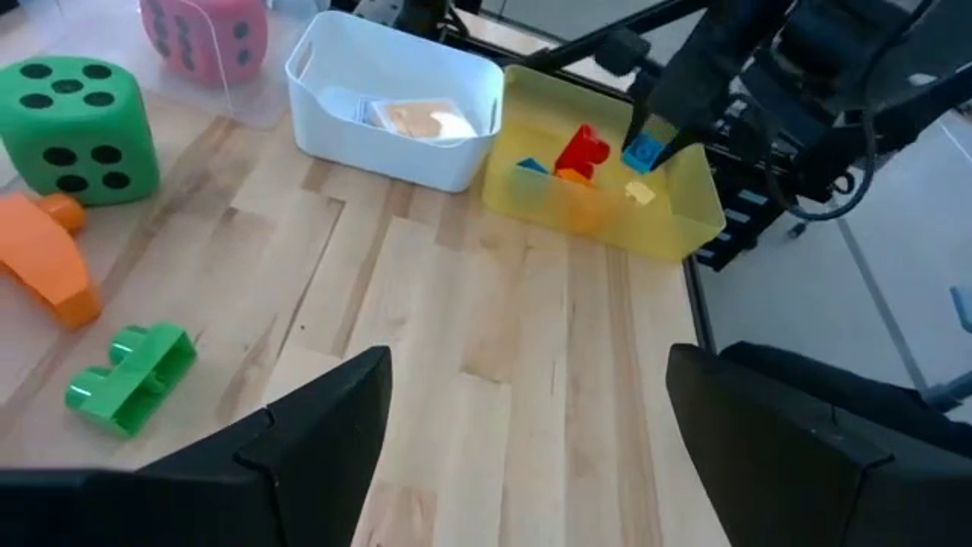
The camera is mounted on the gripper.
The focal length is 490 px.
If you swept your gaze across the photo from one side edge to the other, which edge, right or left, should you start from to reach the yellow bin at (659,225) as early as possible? right
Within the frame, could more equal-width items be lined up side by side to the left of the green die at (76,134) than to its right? no
